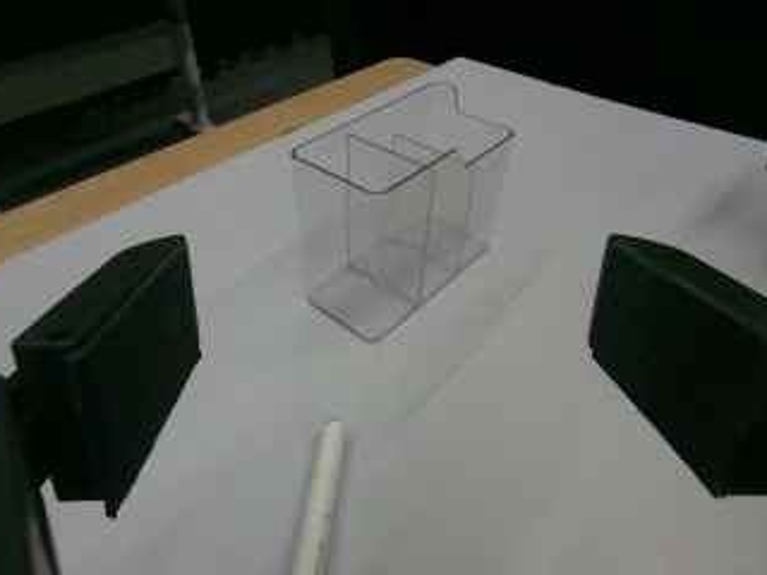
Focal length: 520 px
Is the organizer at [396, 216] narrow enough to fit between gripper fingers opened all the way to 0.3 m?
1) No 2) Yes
2) Yes
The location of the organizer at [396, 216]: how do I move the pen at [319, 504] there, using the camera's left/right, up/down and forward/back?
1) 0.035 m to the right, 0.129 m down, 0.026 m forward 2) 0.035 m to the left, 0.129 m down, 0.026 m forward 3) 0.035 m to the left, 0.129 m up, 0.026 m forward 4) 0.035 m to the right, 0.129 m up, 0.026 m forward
4) 0.035 m to the right, 0.129 m up, 0.026 m forward
